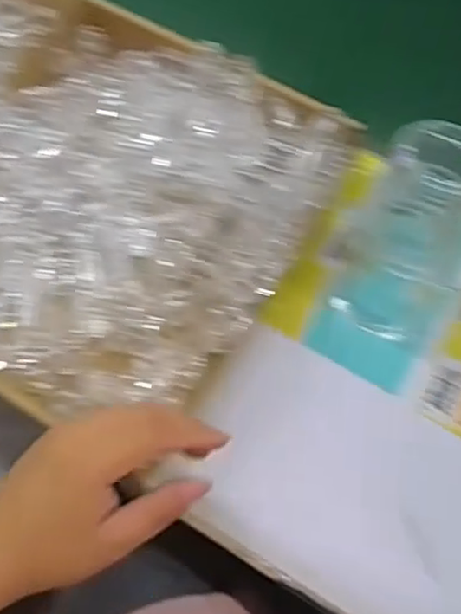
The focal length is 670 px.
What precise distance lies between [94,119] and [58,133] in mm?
30

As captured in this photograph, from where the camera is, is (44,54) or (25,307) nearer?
(25,307)

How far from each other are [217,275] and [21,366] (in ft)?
0.50

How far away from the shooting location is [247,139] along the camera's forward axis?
501 mm

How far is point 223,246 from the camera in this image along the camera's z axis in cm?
49.1

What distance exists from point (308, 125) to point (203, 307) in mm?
158

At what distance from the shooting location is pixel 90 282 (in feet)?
1.57

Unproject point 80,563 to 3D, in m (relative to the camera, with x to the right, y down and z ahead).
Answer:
(-0.073, 0.124, 0.325)

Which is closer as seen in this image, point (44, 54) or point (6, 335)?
point (6, 335)

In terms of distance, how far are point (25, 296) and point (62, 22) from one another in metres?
0.26

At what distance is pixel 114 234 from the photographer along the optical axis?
48.7cm

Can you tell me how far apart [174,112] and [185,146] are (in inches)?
1.23

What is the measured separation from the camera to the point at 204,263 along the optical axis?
49.0cm

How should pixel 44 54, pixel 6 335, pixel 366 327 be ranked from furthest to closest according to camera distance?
pixel 44 54 → pixel 366 327 → pixel 6 335

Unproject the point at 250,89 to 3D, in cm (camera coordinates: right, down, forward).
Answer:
(1.6, -17.2, 52.3)

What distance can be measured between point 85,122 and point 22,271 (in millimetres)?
130

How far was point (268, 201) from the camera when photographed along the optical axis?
49.2cm

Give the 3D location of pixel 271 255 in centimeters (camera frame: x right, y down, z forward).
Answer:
(3.0, -3.8, 48.6)

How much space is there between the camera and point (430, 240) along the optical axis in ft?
1.46

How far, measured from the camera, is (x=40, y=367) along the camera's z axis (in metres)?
0.46

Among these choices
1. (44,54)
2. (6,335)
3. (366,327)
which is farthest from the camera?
(44,54)

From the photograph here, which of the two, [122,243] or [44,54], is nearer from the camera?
[122,243]

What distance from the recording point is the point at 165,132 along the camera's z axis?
505mm
